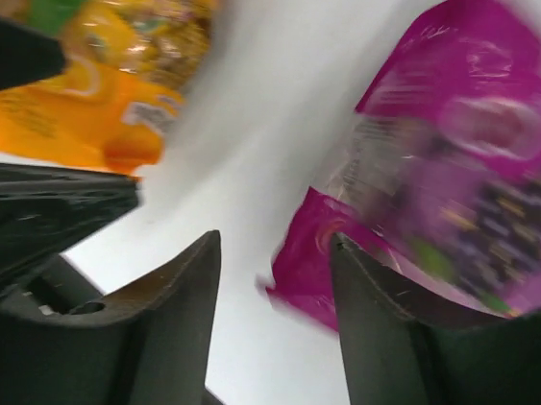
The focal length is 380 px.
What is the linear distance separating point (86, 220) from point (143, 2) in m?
0.116

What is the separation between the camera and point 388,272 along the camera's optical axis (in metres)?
0.099

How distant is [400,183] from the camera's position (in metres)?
0.177

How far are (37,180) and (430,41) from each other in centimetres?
16.8

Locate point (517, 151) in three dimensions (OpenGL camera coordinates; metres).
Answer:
(0.116, 0.024, -0.172)

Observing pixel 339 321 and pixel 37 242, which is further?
pixel 339 321

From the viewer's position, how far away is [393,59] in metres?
0.190

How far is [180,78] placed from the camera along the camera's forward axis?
0.204 meters

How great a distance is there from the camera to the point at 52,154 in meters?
0.183

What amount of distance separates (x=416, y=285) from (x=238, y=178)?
15.8 centimetres

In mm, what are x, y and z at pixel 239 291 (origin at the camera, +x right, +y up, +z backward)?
(-20, -57, -243)

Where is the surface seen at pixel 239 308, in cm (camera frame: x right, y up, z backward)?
(-2.0, -6.9, -24.5)

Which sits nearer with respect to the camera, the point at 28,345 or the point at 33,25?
the point at 28,345

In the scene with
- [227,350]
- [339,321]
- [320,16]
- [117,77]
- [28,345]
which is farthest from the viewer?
[227,350]

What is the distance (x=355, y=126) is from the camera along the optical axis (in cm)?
21.8

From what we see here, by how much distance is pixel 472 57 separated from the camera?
16.5cm

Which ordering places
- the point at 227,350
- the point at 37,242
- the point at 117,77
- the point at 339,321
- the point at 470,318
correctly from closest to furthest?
the point at 470,318 < the point at 37,242 < the point at 339,321 < the point at 117,77 < the point at 227,350

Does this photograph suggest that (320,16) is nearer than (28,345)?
No

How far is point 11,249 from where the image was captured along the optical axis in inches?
3.95

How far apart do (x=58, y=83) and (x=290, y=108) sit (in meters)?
0.123

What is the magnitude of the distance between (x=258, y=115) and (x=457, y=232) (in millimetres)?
129

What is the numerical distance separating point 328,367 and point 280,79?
0.186 m

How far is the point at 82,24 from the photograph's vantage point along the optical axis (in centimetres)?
16.6
